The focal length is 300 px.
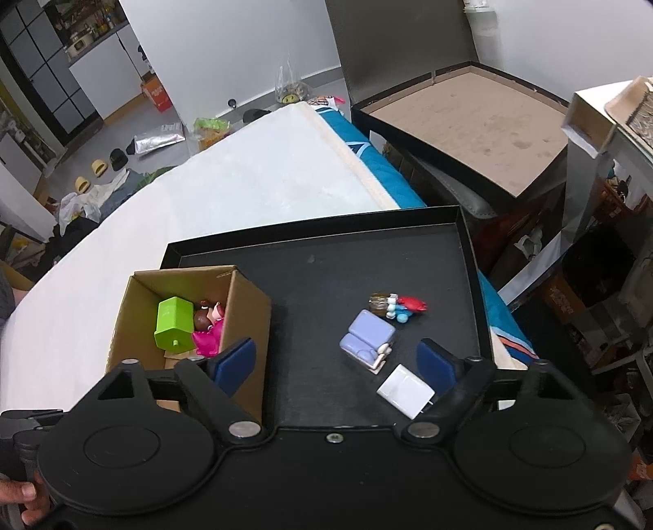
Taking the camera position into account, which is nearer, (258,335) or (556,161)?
(258,335)

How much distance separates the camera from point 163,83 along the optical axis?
1063 millimetres

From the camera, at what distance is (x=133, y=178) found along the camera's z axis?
1.344 m

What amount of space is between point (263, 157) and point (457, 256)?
1.201ft

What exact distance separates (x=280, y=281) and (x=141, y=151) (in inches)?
62.03

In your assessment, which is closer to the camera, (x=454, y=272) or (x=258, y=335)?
(x=258, y=335)

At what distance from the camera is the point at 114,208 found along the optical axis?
4.122 feet

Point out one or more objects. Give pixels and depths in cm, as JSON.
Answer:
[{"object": "lavender toy", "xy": [367, 336], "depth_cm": 28.5}, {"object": "black tray", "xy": [326, 277], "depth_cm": 37.0}, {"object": "white adapter", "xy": [404, 390], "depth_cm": 27.6}]

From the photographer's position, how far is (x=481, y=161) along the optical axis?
43.5 centimetres

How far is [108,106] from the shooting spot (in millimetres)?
1777

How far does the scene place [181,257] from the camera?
1.440ft

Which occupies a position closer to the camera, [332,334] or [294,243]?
[332,334]

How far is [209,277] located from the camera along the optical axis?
29.4 centimetres

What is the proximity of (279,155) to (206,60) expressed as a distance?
1092mm

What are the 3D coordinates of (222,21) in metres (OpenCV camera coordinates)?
(-0.505, -1.109, 0.946)

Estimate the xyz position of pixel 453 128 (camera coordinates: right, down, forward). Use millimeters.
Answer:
(219, -264, 493)

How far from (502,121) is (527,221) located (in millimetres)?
261

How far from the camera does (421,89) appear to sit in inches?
22.79
